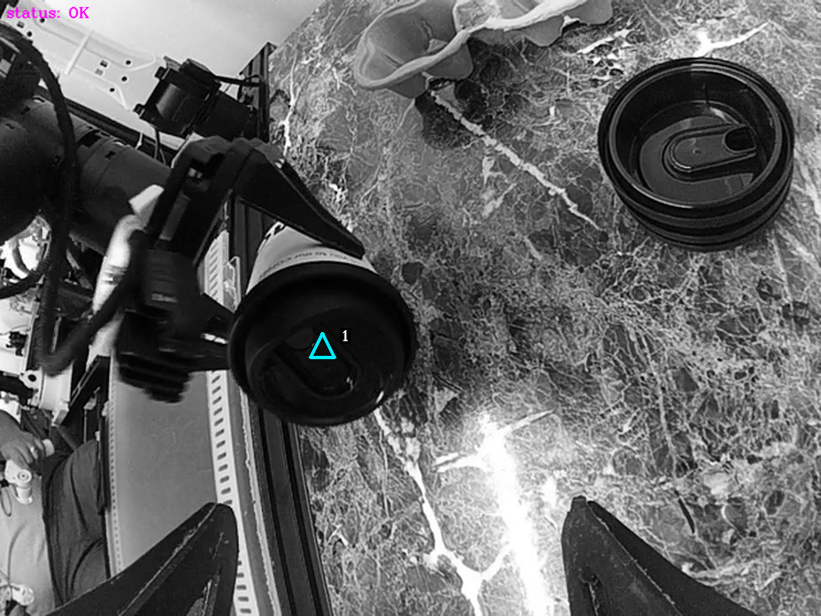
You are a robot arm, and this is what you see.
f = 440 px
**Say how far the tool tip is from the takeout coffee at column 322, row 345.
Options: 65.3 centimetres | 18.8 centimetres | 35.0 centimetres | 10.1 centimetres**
10.1 centimetres

